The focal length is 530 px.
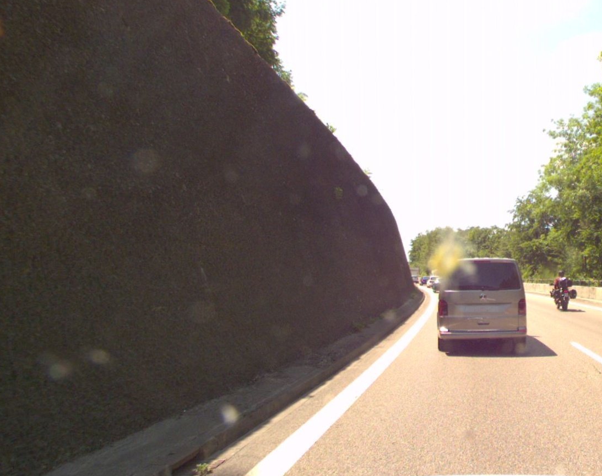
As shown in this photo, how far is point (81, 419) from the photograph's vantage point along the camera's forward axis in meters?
5.00

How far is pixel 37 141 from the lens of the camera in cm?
576

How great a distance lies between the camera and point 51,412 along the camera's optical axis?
477 centimetres

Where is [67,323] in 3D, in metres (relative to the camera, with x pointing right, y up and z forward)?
(-1.79, -0.72, 5.22)

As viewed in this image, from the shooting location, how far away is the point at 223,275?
8.08 m

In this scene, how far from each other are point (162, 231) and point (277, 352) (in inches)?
113

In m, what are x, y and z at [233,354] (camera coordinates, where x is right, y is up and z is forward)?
(-0.78, -1.52, 7.56)

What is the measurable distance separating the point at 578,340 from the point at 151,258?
365 inches

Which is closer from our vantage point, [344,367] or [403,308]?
[344,367]

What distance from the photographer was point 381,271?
22.0 m

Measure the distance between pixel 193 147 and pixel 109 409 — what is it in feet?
14.1

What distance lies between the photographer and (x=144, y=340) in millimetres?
6026

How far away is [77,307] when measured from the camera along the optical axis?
17.7 feet

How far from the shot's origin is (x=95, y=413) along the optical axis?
5150mm

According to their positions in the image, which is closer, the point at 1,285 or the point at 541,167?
the point at 1,285

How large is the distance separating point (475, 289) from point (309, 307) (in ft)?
11.0

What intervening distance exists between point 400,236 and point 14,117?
36.6 meters

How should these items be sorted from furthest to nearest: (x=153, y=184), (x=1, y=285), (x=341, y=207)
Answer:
(x=341, y=207) > (x=153, y=184) > (x=1, y=285)

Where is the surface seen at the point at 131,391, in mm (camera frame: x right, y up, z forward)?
(-1442, -1414, 5576)

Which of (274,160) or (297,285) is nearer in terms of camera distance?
(297,285)

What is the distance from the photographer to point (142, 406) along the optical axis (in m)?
5.65

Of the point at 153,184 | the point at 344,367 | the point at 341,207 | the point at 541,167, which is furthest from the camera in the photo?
the point at 541,167

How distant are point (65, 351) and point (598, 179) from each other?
1694 inches
